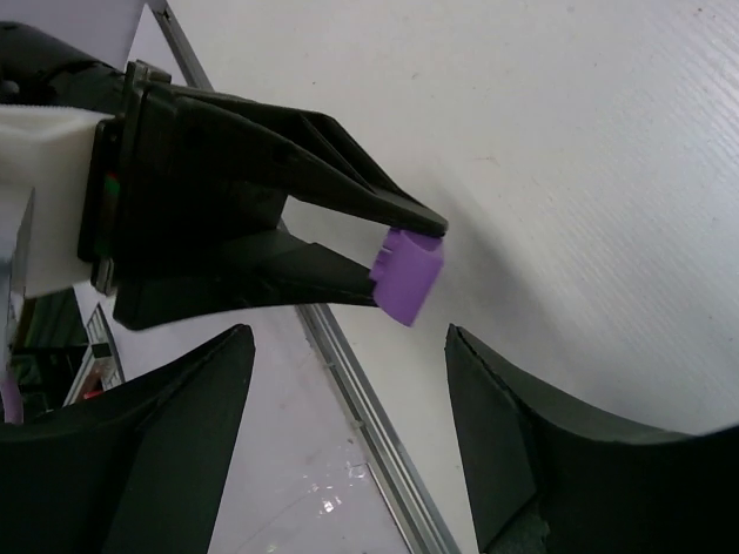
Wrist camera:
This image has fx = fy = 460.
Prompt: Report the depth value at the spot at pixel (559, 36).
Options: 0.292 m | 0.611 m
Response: 0.292 m

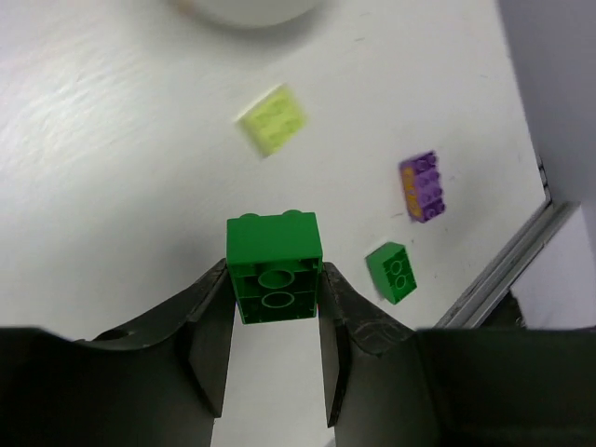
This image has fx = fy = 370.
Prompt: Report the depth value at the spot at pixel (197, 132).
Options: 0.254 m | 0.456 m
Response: 0.254 m

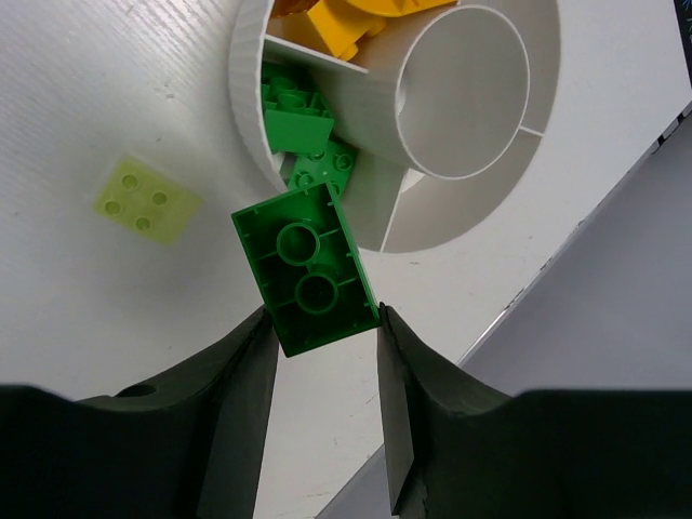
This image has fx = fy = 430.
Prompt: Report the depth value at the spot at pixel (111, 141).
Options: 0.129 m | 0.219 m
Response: 0.219 m

